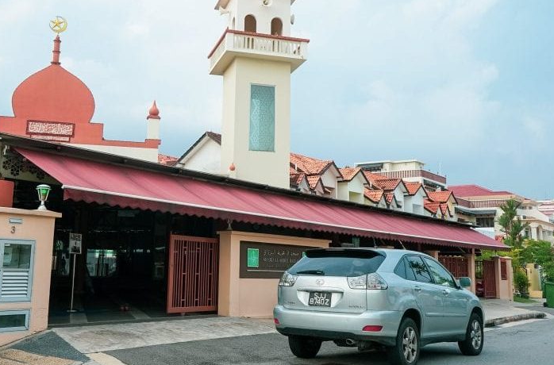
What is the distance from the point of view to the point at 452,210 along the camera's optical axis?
48083 millimetres

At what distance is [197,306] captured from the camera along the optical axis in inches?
541

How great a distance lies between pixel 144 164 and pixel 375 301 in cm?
718

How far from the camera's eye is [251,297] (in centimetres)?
1438

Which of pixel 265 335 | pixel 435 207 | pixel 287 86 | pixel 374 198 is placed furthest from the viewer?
pixel 435 207

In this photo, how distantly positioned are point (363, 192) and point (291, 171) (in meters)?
6.39

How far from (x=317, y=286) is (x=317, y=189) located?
23303 mm

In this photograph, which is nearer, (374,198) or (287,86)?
(287,86)

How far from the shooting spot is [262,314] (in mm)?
14555

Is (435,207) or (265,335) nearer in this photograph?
(265,335)

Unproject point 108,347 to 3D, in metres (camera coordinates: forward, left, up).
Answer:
(9.26, 2.52, -2.46)

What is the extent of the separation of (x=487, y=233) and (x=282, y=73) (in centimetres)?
2697

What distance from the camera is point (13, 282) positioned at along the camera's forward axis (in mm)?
9365

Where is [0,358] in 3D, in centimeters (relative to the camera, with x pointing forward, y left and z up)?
(843, 381, -242)

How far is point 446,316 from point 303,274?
241 cm

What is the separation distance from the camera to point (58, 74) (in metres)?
24.5

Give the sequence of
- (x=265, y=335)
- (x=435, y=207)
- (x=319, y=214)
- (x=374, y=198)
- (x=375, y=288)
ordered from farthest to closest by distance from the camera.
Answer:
(x=435, y=207), (x=374, y=198), (x=319, y=214), (x=265, y=335), (x=375, y=288)

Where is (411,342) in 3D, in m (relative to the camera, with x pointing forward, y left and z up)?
(8.52, -1.78, -2.12)

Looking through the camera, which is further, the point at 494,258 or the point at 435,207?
the point at 435,207

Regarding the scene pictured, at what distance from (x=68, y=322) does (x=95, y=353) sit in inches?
110

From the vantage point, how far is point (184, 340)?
10442 mm

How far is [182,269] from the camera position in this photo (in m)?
13.5

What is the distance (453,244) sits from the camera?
22406mm
